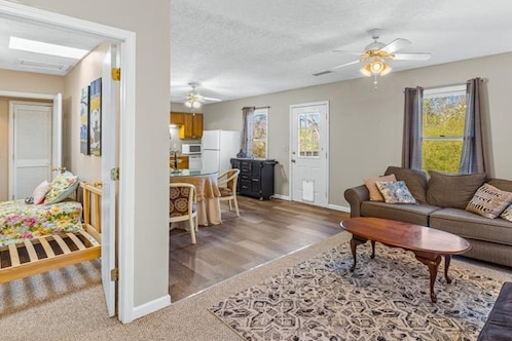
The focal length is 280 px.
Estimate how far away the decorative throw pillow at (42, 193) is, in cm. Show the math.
Edge pixels: (46, 180), (34, 204)
True size ≈ 36.3 cm
Apparent size = √((46 - 34)² + (204 - 180)²) = 27 px
Distance from the camera = focal length · true size / apparent size = 280 · 36.3 / 27 = 376.4 cm
